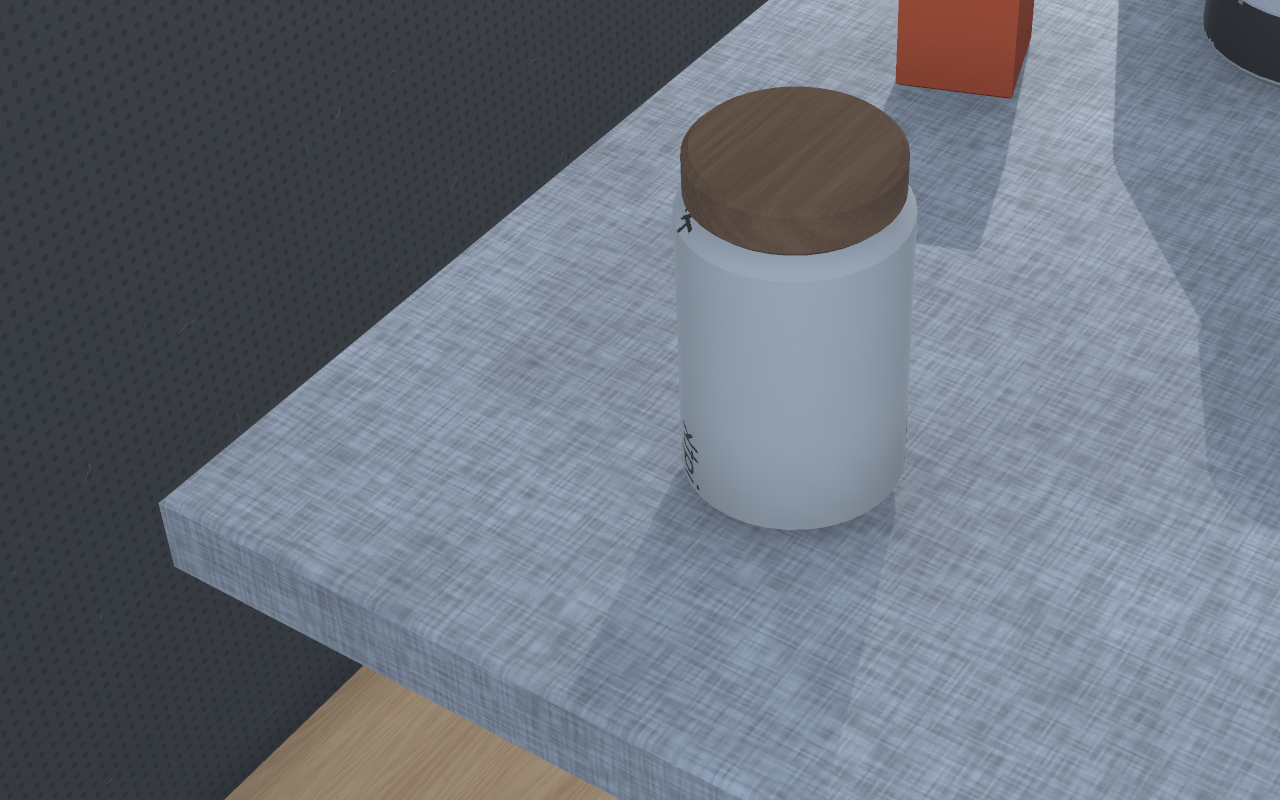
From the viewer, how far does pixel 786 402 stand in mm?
587

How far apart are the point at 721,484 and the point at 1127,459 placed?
12.1 cm

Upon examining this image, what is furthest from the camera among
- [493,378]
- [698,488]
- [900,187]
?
[493,378]

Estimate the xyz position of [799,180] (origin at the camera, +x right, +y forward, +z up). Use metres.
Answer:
(0.040, 0.560, 0.055)

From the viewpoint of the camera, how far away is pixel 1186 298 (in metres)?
0.697

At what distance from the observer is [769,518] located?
61.5cm

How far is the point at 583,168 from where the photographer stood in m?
0.766

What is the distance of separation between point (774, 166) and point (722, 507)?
0.107 m

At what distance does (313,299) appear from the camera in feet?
4.196

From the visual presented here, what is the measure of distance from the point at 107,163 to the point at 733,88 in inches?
16.59

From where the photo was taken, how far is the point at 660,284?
71.4 cm

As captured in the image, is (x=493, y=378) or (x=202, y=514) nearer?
(x=202, y=514)

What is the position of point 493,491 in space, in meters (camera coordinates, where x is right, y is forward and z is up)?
(-0.042, 0.643, -0.026)

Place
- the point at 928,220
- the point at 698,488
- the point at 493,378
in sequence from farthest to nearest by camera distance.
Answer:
the point at 928,220, the point at 493,378, the point at 698,488

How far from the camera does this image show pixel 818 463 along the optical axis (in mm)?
601

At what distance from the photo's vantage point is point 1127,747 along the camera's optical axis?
1.838 ft

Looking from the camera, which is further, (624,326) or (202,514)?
(624,326)

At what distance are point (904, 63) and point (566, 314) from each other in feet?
0.565

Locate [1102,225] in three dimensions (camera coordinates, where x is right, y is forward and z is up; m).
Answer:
(0.152, 0.728, 0.057)

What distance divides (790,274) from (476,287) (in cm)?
18.1

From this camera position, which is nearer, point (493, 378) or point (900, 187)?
point (900, 187)

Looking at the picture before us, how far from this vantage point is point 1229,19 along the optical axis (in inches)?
30.87
